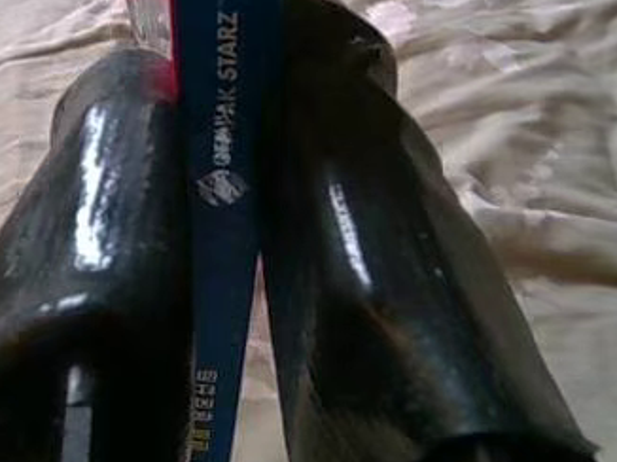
### Less than 20 cm between the lens and the spot at column 432, row 110?
no

### Tell me: the spot at column 616, row 262 or the spot at column 436, row 186, which is nearer the camera? Answer in a sentence.
Measured from the camera, the closer of the spot at column 616, row 262 and the spot at column 436, row 186 is the spot at column 436, row 186.

### Let me check the distance from the spot at column 432, row 110 to the spot at column 167, row 141. Answer in a sentence.
The real-world distance between the spot at column 432, row 110 and the spot at column 167, row 141 is approximately 41.9 cm.

### Report the point-to-point distance between the spot at column 190, row 63 and the spot at column 616, row 262. Answer in a sentence.
A string stretched from the spot at column 190, row 63 to the spot at column 616, row 262 would measure 38.0 cm.

### Is the spot at column 167, row 141 in front of the spot at column 483, row 80, as seen from the camera?
yes

### Estimate how far from the lens the spot at column 546, row 406 is. Answer in a sentence.
The z-distance from the camera to the spot at column 546, row 406 is 7.5 cm.

